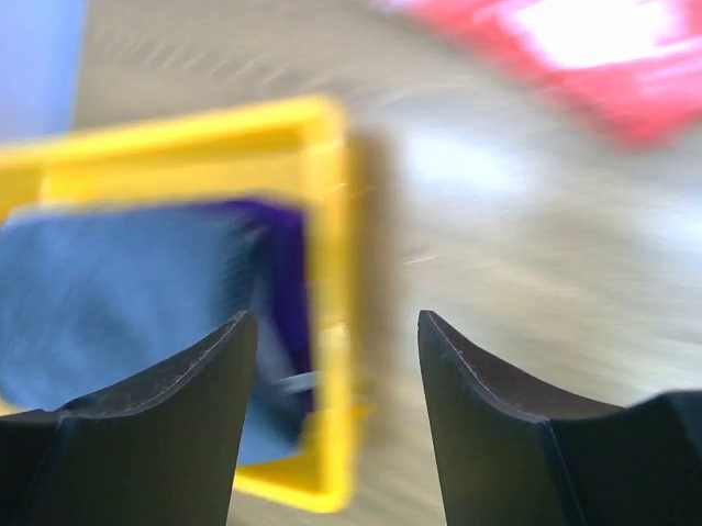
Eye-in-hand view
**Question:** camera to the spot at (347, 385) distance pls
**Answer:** about 24.9 centimeters

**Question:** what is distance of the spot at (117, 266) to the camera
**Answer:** about 24.4 centimeters

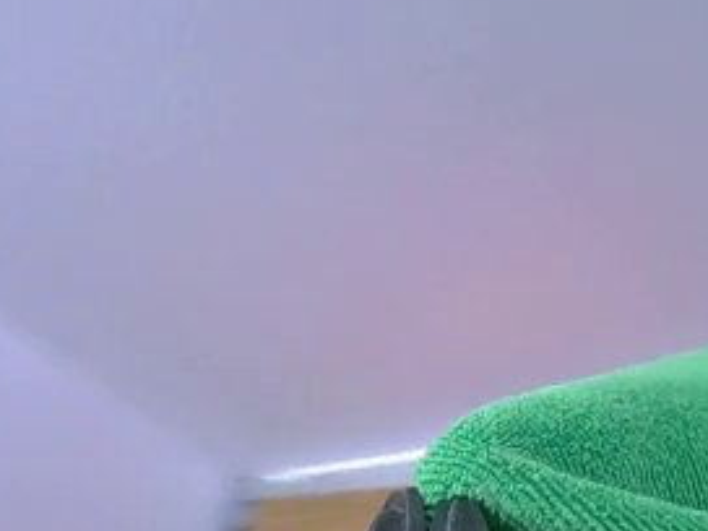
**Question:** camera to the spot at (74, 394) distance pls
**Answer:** about 96.0 centimeters

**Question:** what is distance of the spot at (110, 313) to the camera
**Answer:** about 82.8 centimeters

